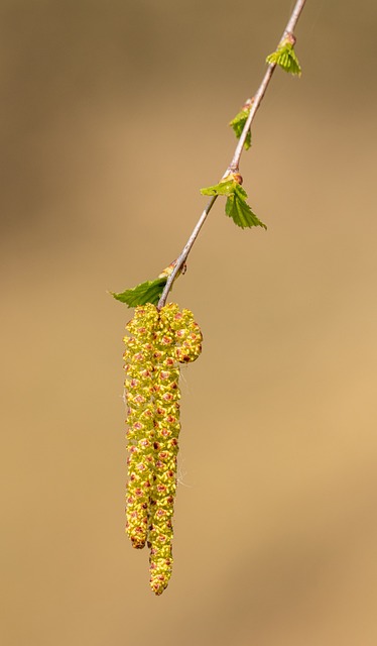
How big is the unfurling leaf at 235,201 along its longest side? 1.1 cm
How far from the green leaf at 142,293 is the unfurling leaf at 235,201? 2.2 cm
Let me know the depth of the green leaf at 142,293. 21.1 cm
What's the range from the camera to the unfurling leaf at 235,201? 21.2 cm
